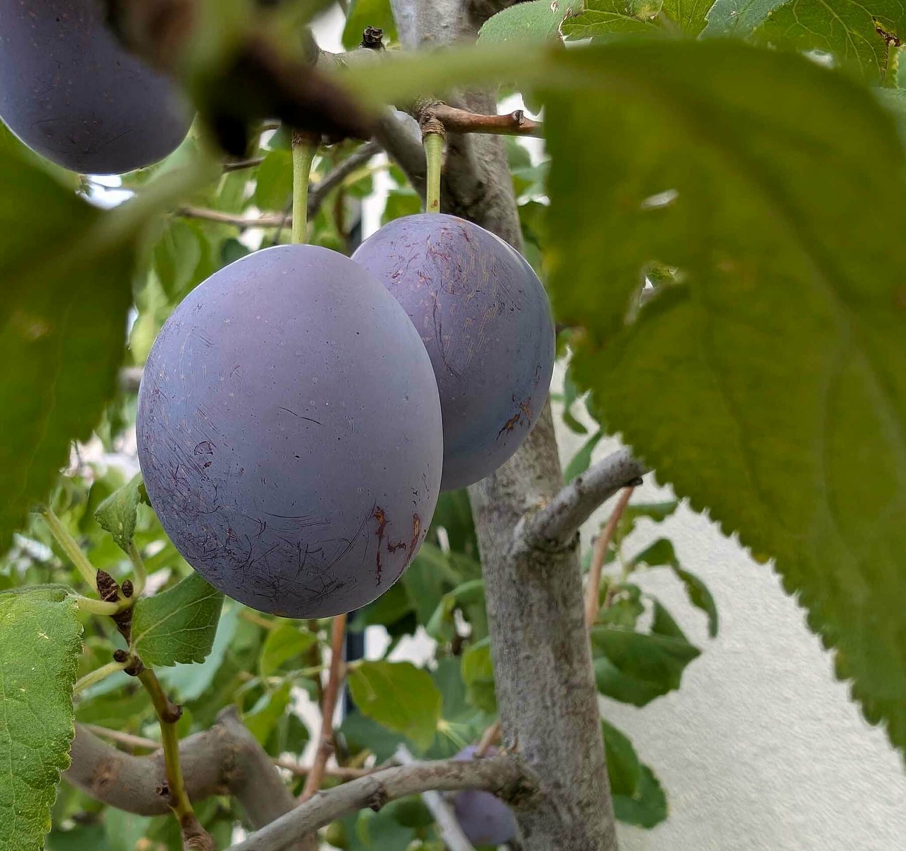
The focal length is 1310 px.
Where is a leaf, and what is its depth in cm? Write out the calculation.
Location: (638, 664)
Opposite edges: (593, 661), (695, 658)
Size in pixels = sqrt((695 - 593)**2 + (661 - 658)**2) = 102 px
True size ~ 4.0 cm
Depth = focal length * true size / size in pixels = 1310 * 4.0 / 102 = 51.4 cm
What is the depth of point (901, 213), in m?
0.231
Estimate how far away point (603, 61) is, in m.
0.231
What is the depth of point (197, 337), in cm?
30.3
